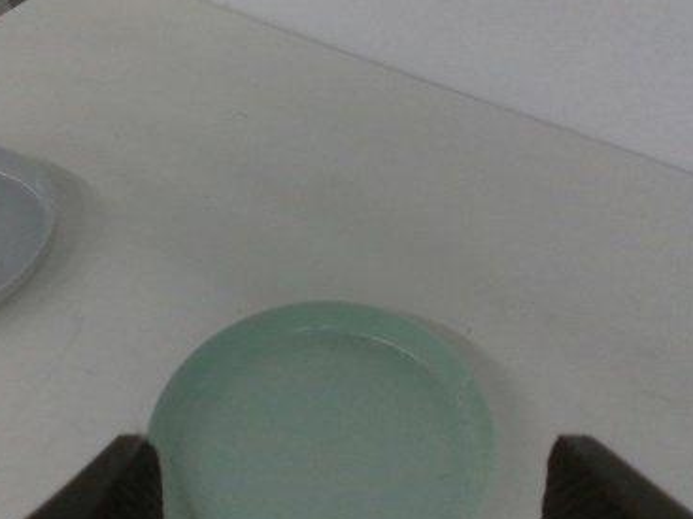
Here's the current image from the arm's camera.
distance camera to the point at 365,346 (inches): 20.1
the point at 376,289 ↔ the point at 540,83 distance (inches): 8.7
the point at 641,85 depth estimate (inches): 23.6
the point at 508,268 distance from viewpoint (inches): 21.7
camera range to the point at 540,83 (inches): 25.5
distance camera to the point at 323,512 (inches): 17.3
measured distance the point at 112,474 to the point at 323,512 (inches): 14.0
